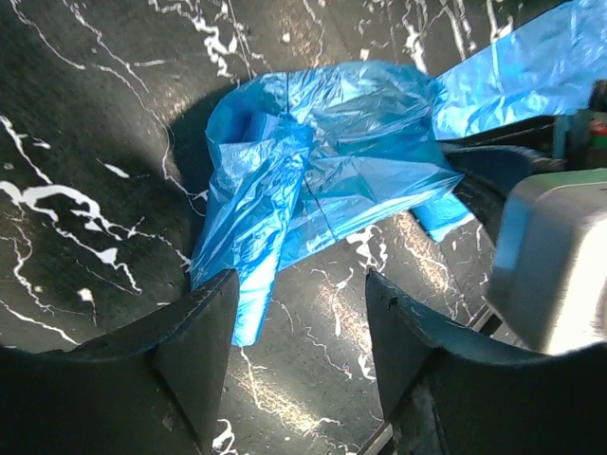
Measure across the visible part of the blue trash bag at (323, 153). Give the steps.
Physical span ≈ 15.7 cm
Edge pixels: (192, 255), (425, 76)
Apparent span = √((425 - 192)² + (255 - 76)²) = 294 px
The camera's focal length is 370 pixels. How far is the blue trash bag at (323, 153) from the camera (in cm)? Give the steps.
Distance = focal length × physical span / apparent span = 370 × 15.7 / 294 = 19.8 cm
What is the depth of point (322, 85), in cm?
18.7
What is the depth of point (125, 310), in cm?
18.1
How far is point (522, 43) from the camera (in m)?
0.265
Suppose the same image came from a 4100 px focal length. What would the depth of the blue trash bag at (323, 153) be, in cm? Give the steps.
Distance = focal length × physical span / apparent span = 4100 × 15.7 / 294 = 218.9 cm
